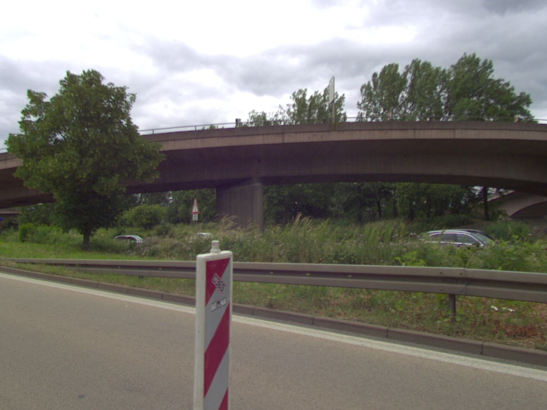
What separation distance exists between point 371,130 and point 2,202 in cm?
3179

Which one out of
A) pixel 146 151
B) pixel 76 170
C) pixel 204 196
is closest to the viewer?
pixel 76 170

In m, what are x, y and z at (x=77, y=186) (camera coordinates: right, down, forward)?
(-7.75, -0.73, 17.57)

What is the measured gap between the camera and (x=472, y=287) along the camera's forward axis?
221 inches

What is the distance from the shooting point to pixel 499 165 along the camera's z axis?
3996cm

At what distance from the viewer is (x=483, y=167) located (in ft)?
129

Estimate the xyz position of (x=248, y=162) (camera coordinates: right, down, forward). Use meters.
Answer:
(-1.97, -3.15, 34.83)

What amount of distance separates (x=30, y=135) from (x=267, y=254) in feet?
40.1

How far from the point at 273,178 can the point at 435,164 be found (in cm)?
1275

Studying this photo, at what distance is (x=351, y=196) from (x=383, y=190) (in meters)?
3.91

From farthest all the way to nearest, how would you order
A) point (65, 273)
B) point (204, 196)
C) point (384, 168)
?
point (204, 196) → point (384, 168) → point (65, 273)

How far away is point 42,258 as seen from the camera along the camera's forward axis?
13305 millimetres

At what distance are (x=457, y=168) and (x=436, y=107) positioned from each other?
797 inches

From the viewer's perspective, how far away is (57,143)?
787 inches

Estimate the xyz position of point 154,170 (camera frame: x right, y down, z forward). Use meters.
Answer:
(-5.03, -1.42, 18.99)

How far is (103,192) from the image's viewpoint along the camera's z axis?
17721 mm

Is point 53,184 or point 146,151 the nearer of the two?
point 53,184

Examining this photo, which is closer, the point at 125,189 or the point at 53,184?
the point at 53,184

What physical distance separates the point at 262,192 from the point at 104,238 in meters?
15.3

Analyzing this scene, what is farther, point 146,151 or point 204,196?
point 204,196

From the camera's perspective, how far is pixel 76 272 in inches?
398

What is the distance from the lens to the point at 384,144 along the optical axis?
33.9 metres

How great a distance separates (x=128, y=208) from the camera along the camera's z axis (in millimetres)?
19671
